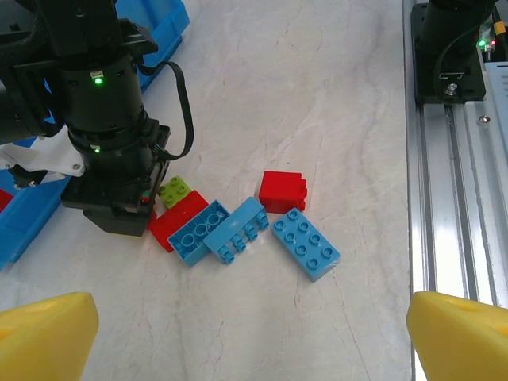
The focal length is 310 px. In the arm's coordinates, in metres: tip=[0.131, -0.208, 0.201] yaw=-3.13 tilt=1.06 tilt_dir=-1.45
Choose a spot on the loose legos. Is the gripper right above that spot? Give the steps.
Loose legos: at (305, 244)
Spot straight below the gripper: (300, 366)
Offset right in the image ~ 0.016 m
Offset up in the image ~ 0.094 m
Image right, in the arm's axes = (cos(yaw), sin(yaw)) = (cos(-3.13), sin(-3.13)) = (-1.000, -0.012)
Image up, in the arm's axes = (-sin(yaw), cos(yaw)) = (0.012, -1.000)
Move = offset right * image right + offset up * image up = 0.016 * (-1.000, -0.012) + 0.094 * (0.012, -1.000) = (-0.015, -0.094) m
Goal = tip + move = (0.131, -0.208) + (-0.015, -0.094) = (0.116, -0.302) m
Length of the move = sqrt((-0.015)**2 + (-0.094)**2) = 0.095 m
Lined up (within 0.02 m)? 0.095 >= 0.02, so no
